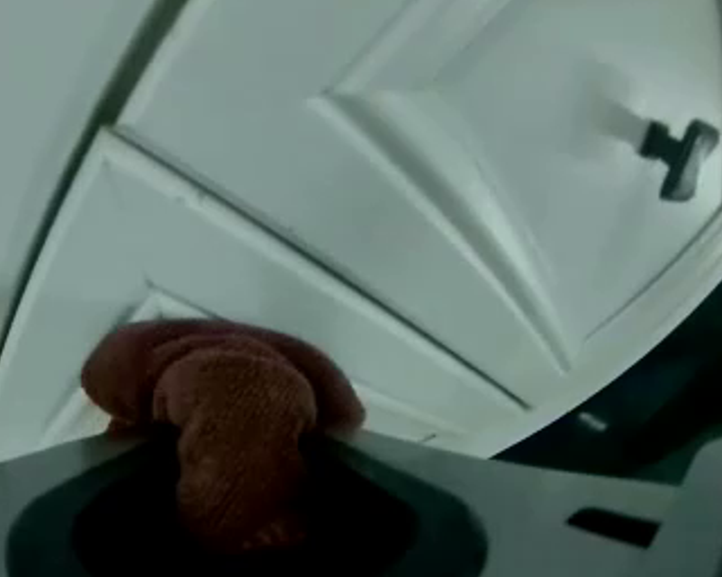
<question>Can you tell how far pixel (84,431) is from the camera? No need to be exact.</question>
<answer>~118 millimeters</answer>
<question>depth from camera for the brown cloth near (219,415)
No need to be exact.</question>
<answer>~73 millimeters</answer>
<question>Estimate how far from the lens pixel (32,165) is. No need to be exact.</question>
<answer>~45 millimeters</answer>
<question>In terms of distance from the camera, does the white sink cabinet near (251,25) exceed pixel (508,294)?</question>
<answer>no</answer>
